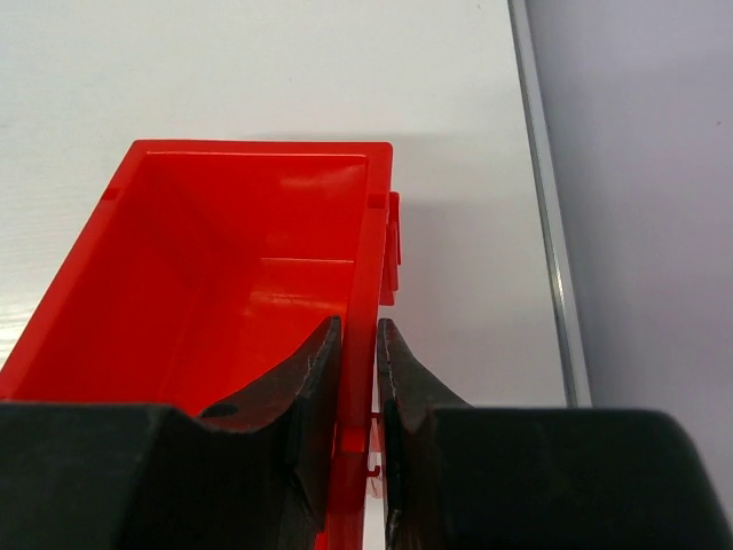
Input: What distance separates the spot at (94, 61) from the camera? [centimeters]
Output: The depth is 29 centimeters.
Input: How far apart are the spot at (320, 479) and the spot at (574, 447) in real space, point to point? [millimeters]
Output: Approximately 72 millimeters.
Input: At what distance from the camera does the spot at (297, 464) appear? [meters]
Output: The spot at (297, 464) sits about 0.07 meters away.
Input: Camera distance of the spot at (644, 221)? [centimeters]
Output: Looks like 27 centimeters.
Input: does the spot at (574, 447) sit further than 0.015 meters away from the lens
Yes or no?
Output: Yes.
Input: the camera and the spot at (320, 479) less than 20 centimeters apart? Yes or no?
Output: Yes.
